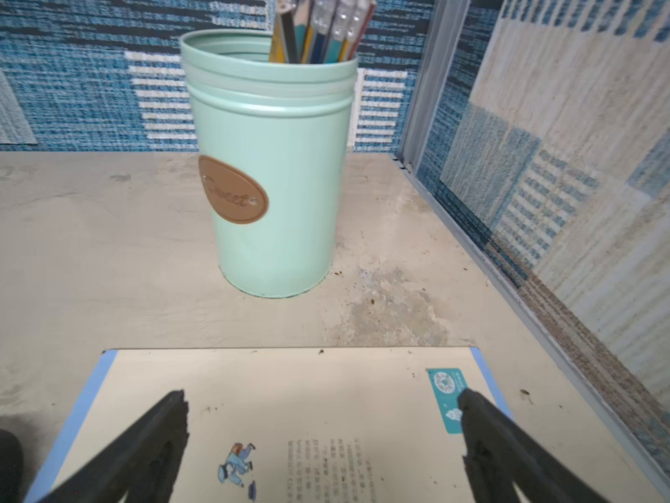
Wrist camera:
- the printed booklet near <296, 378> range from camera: 18.4 centimeters
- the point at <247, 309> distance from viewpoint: 22.2 centimeters
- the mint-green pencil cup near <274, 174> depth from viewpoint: 16.7 centimeters
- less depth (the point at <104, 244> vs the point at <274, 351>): the point at <274, 351>
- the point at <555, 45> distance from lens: 27.9 centimeters
